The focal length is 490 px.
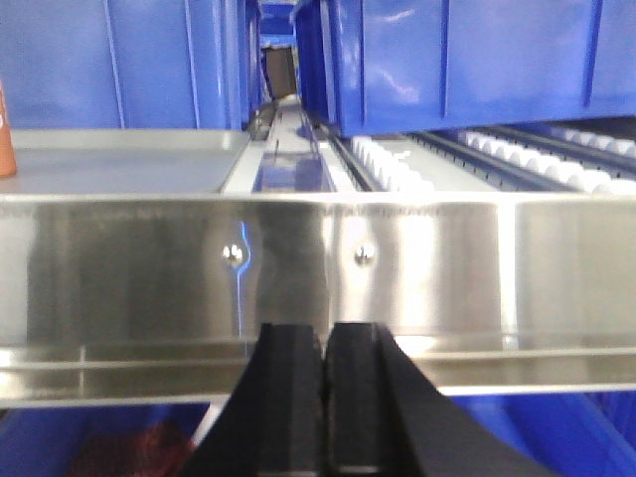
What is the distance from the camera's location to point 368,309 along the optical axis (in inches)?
8.61

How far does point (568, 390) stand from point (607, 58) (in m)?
0.53

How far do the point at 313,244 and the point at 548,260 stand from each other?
0.10 metres

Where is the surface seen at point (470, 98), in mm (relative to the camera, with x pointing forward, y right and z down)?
(611, 189, -154)

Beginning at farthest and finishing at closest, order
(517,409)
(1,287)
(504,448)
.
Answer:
(517,409) > (1,287) > (504,448)

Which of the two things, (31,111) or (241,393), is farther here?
(31,111)

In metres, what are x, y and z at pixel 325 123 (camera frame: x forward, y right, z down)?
(0.686, 0.011, -0.139)

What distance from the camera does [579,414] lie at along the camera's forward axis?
2.417ft

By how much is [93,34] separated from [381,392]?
1.446 ft

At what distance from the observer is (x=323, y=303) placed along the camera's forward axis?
217 mm

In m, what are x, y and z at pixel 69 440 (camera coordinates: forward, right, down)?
(0.781, -0.393, 0.345)

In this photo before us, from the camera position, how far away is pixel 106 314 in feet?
0.70

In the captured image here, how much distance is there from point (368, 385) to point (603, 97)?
26.47 inches

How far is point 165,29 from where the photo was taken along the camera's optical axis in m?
0.43

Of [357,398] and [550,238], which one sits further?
[550,238]

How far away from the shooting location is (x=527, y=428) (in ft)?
2.75

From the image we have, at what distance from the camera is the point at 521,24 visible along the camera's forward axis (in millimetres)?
589

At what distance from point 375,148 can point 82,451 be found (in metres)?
0.70

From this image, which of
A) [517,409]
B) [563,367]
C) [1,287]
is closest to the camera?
[1,287]

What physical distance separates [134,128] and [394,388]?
43.0cm

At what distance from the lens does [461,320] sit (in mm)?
224

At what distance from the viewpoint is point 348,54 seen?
0.59m

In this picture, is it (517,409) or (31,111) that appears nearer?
(31,111)
